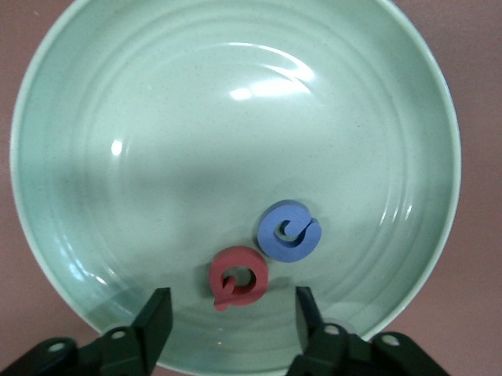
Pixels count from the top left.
Query: the blue letter at pixel x=289, y=230, width
Result: Around 1.2 in.
Query: What's the camera depth reading for the pink letter at pixel x=239, y=278?
Result: Around 6.6 in.
Query: I'm wondering how far the pink letter at pixel x=239, y=278 is from the blue letter at pixel x=289, y=230.
Result: Around 1.6 in.
